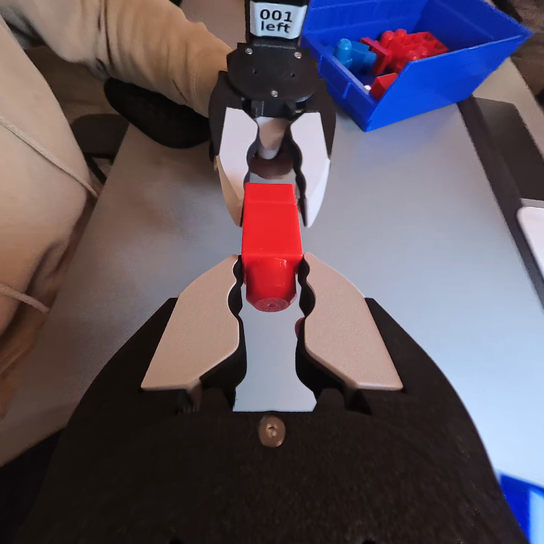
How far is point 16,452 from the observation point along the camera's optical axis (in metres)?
0.180

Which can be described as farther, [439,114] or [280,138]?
[439,114]

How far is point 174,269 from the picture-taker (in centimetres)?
25.3

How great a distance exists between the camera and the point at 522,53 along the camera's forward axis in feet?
7.591

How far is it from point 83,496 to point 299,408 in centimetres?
20.5

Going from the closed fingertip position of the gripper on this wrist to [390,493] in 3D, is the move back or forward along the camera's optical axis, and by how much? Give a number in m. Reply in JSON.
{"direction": "back", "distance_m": 0.103}

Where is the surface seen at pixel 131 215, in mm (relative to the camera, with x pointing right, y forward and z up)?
(-167, 272, 68)

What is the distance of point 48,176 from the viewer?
0.702ft

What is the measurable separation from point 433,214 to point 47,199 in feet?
1.494

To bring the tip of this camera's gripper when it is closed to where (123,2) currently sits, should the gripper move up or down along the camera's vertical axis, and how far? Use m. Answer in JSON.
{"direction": "up", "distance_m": 0.286}

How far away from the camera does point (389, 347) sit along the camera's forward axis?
0.073 m

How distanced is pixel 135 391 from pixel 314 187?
168 mm

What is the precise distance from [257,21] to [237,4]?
1.707 ft

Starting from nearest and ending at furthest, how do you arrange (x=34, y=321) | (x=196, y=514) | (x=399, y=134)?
1. (x=196, y=514)
2. (x=34, y=321)
3. (x=399, y=134)

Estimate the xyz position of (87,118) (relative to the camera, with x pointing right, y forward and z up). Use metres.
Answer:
(-0.341, 0.421, 0.283)

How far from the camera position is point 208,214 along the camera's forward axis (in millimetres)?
285

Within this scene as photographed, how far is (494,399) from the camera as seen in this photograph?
0.785ft

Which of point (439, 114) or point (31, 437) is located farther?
point (439, 114)

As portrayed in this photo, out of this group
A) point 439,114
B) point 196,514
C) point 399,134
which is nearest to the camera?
point 196,514

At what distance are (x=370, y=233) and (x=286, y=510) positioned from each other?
0.306m

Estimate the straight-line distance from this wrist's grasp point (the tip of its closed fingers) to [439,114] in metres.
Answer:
0.505

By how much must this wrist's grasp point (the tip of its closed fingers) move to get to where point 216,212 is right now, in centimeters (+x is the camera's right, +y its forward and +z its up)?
(-6.9, 14.3, 6.7)

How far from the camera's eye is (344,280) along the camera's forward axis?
10.4 centimetres

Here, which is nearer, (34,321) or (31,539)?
(31,539)

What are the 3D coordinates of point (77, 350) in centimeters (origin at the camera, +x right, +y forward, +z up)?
(-18.0, 21.1, -7.3)

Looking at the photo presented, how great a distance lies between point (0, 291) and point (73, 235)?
10.6 centimetres

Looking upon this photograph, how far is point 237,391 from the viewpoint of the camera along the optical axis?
21.4 cm
